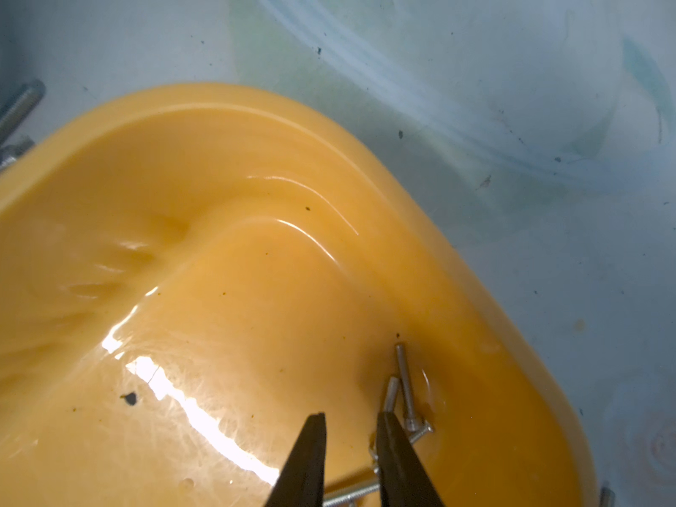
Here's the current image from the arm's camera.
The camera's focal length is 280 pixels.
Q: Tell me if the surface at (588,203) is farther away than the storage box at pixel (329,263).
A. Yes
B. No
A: A. Yes
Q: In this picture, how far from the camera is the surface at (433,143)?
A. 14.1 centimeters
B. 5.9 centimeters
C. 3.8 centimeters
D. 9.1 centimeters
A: A. 14.1 centimeters
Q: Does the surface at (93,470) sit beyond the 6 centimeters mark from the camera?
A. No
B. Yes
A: B. Yes
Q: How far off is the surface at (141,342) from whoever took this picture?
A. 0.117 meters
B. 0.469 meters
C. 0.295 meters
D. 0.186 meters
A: A. 0.117 meters
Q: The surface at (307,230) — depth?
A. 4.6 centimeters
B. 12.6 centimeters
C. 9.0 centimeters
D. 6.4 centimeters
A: B. 12.6 centimeters
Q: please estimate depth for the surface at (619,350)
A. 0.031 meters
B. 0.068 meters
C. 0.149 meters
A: C. 0.149 meters
